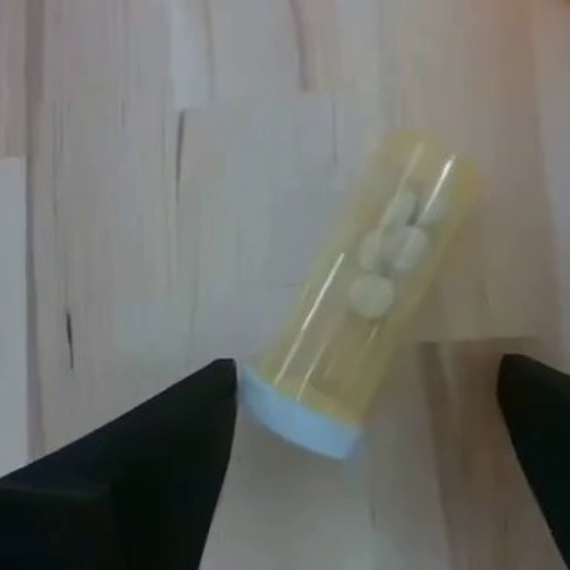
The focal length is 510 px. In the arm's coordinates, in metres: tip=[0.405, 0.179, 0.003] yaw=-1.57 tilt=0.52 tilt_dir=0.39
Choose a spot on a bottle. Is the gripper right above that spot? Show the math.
Bottle: pixel (352, 309)
Going straight down, the gripper lands at: (366, 379)
Gap right in the image ≈ -0.003 m
Gap up in the image ≈ 0.015 m
Image right, in the arm's axes = (cos(yaw), sin(yaw)) = (cos(-1.57), sin(-1.57)) = (0.001, -1.000)
Image up, in the arm's axes = (-sin(yaw), cos(yaw)) = (1.000, 0.001)
Move = gap right × image right + gap up × image up = -0.003 × (0.001, -1.000) + 0.015 × (1.000, 0.001) = (0.015, 0.003) m
Target = tip + move = (0.405, 0.179) + (0.015, 0.003) = (0.420, 0.182) m
Distance to move = √(0.015² + 0.003²) = 0.015 m
Lined up (within 0.02 m)? 0.015 < 0.02, so yes
